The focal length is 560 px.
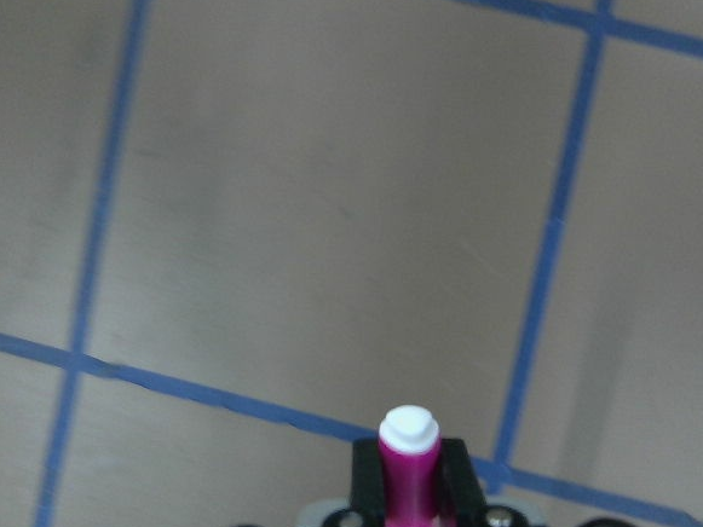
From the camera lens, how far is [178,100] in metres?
0.31

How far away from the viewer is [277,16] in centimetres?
30.4

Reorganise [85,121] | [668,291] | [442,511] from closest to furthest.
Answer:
[442,511], [668,291], [85,121]

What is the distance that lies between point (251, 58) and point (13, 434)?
9.78 inches

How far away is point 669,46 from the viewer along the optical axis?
291 millimetres

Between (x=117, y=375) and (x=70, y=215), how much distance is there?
92 mm

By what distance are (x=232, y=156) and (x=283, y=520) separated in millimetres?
202

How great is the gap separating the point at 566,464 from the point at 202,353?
20.7 cm

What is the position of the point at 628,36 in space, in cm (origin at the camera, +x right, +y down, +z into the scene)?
(14.5, -11.9, 29.2)

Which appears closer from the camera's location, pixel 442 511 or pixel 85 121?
pixel 442 511

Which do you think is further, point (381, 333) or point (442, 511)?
point (381, 333)

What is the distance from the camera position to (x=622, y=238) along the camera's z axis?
293 millimetres

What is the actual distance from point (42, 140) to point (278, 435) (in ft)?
0.68

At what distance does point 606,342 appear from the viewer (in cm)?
29.5

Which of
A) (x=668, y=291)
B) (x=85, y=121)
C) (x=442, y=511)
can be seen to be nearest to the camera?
(x=442, y=511)

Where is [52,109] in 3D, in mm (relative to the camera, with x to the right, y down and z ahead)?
(-164, -85, 314)

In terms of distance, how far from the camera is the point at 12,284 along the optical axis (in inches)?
12.52

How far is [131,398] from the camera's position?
0.32 m

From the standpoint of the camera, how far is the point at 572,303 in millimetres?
296

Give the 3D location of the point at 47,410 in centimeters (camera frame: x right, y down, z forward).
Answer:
(-17.0, 8.3, 31.8)

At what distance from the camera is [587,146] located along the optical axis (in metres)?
0.29

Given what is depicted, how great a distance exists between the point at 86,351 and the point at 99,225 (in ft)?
0.23
